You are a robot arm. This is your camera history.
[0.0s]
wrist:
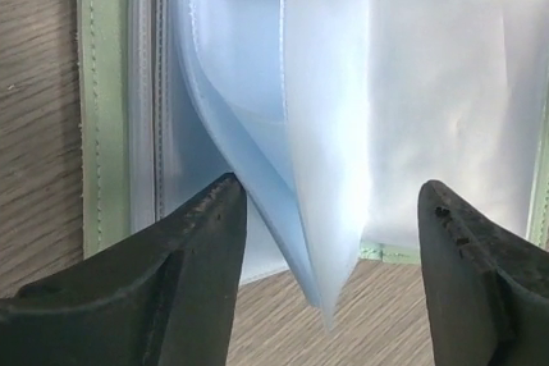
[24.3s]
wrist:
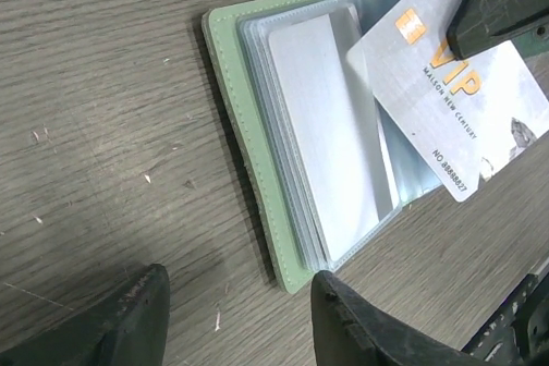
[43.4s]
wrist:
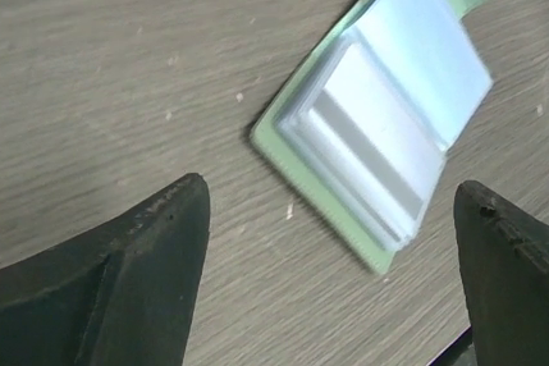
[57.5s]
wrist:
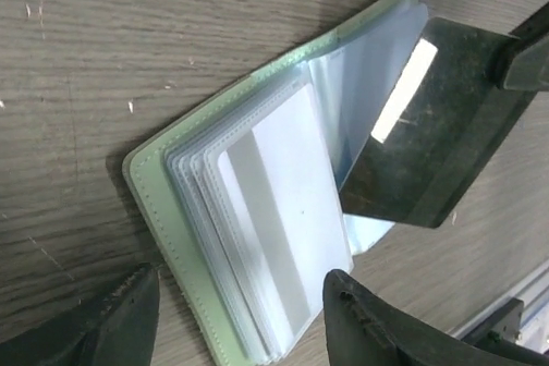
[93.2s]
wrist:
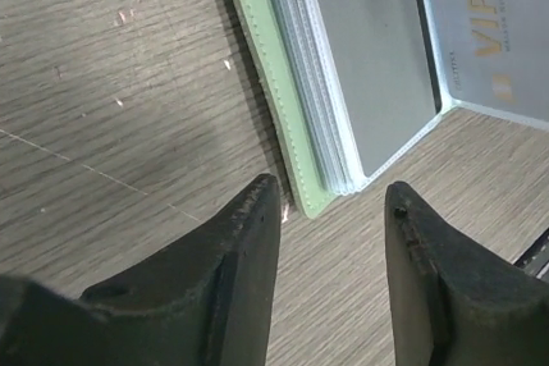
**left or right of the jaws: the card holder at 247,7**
left

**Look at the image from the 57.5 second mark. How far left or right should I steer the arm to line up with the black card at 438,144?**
right: 3 in

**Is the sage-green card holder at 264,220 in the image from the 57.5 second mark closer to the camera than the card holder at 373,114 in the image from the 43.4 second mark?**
yes

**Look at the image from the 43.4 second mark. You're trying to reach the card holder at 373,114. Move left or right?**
right

